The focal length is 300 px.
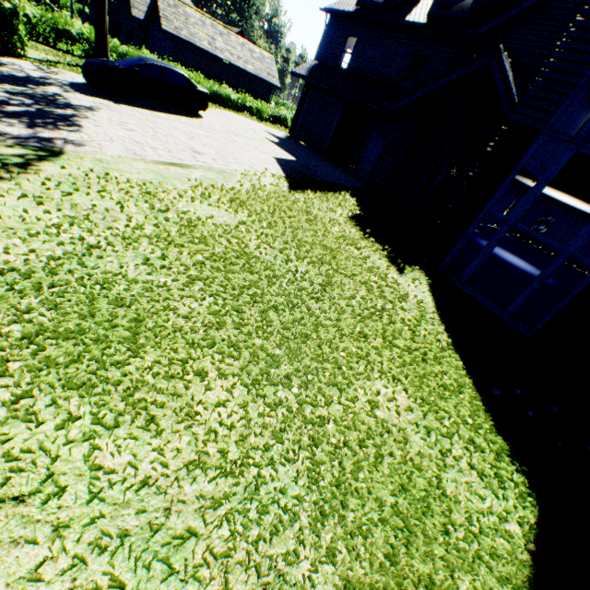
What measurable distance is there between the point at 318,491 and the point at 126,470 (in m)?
1.84

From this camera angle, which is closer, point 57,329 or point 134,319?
point 57,329

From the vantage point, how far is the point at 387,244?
27.5 ft

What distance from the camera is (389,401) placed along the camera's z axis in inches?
164

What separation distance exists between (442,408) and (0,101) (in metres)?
12.8

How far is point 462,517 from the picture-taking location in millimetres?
3283

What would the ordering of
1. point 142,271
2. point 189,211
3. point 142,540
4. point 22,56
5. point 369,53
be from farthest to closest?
point 369,53
point 22,56
point 189,211
point 142,271
point 142,540

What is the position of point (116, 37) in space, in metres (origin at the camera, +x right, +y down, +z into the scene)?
(-20.67, -29.86, 34.19)

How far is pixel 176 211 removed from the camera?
6285mm

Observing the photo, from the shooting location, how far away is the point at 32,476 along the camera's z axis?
2344 millimetres

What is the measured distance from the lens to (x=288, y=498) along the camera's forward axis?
287 cm

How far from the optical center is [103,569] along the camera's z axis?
210 cm

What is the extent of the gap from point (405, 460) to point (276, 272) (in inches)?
147

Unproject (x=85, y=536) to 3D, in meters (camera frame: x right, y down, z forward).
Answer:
(-1.56, 1.80, 2.19)

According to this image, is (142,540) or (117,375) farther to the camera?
(117,375)

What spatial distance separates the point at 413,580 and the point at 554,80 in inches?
343

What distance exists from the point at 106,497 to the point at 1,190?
555 centimetres

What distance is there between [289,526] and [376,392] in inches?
82.3

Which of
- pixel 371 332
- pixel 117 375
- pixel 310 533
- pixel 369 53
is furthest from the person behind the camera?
pixel 369 53

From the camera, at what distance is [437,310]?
6570 mm

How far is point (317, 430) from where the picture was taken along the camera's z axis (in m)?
3.54

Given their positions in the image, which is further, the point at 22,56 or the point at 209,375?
the point at 22,56

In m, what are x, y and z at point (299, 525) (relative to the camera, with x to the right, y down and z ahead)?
(0.04, 2.14, 2.74)
